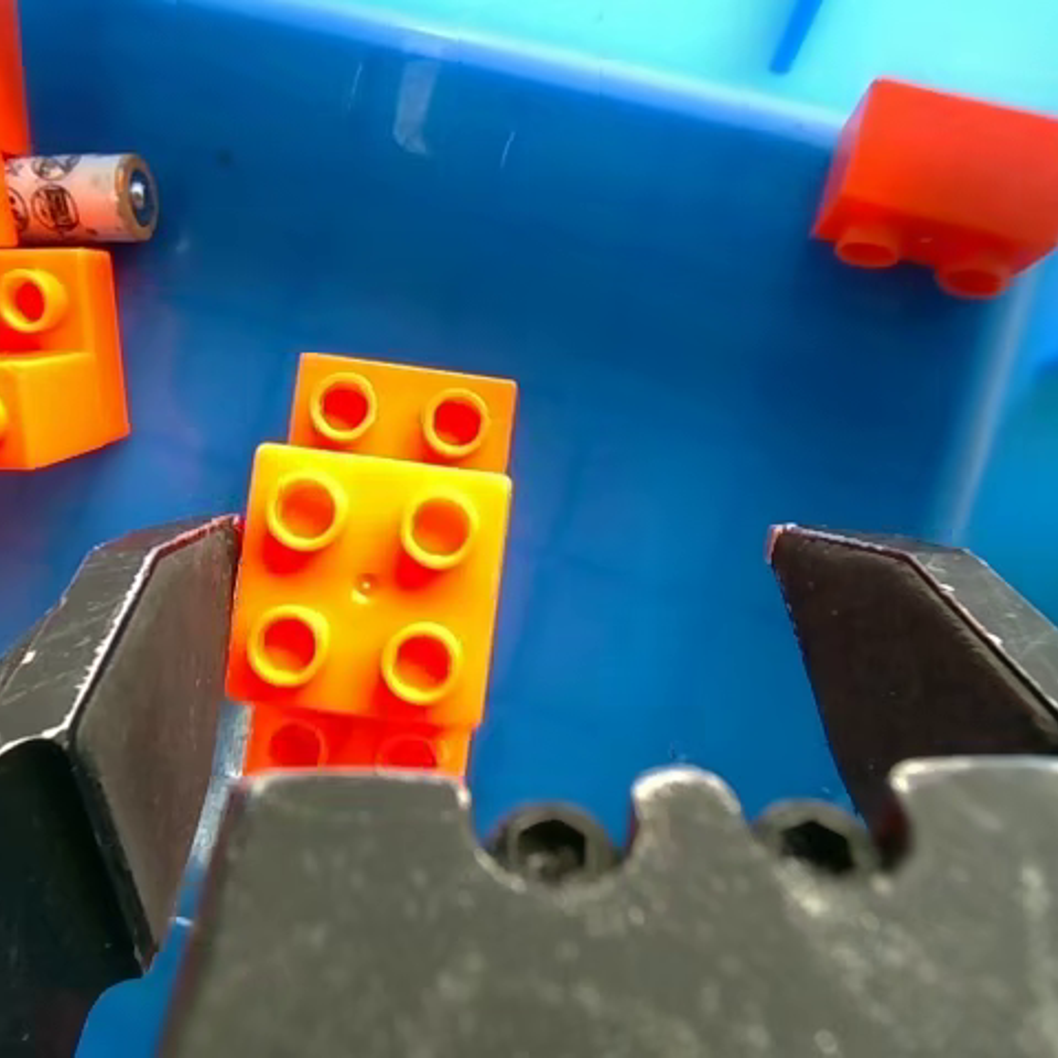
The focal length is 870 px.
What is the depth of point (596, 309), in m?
0.145
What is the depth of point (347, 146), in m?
0.150
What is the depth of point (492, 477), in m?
0.106
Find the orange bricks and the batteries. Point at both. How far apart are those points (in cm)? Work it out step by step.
Orange bricks: at (378, 563), depth ≈ 10.7 cm
Batteries: at (69, 195), depth ≈ 14.1 cm
Offset across the image ≈ 8.0 cm
Depth offset = 14.1 - 10.7 = 3.4 cm
Total distance = √(offset across the image² + depth offset²) = √(8.0² + 3.4²) = 8.7 cm
